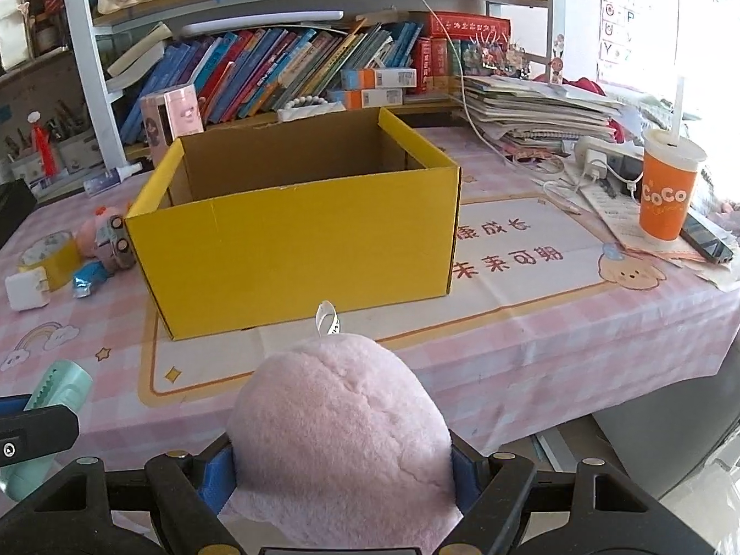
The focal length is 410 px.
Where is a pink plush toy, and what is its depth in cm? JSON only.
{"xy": [342, 445], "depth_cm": 10.4}
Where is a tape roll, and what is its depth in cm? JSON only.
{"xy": [61, 254], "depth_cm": 40.4}
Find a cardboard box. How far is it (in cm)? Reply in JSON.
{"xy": [339, 207], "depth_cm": 27.2}
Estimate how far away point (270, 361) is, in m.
0.124
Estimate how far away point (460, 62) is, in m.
0.707
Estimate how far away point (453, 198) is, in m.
0.282
